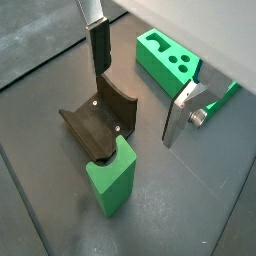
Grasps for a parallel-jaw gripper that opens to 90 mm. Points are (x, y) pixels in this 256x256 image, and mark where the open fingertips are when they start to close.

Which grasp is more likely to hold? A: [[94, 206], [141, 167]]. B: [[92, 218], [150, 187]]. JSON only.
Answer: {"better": "A", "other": "slips"}

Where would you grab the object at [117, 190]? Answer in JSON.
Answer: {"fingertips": [[86, 194], [139, 163]]}

